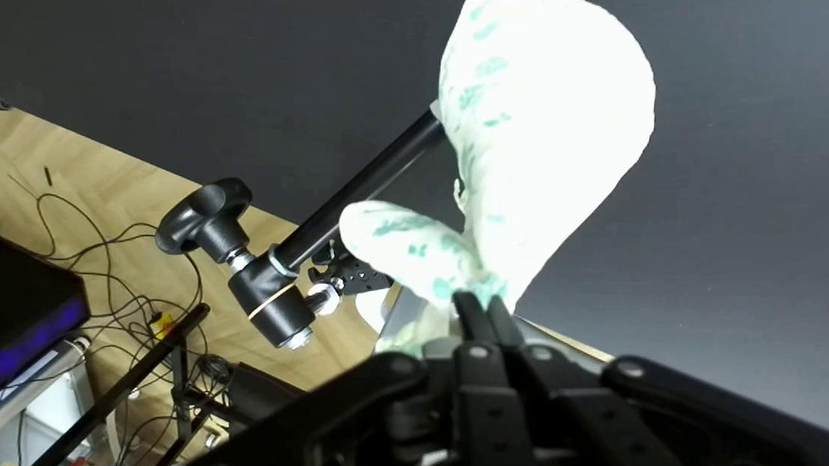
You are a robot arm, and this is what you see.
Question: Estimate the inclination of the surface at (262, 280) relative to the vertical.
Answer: 54°

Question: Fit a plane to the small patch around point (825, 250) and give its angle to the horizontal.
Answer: 0°

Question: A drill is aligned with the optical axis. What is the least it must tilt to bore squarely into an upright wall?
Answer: 52°

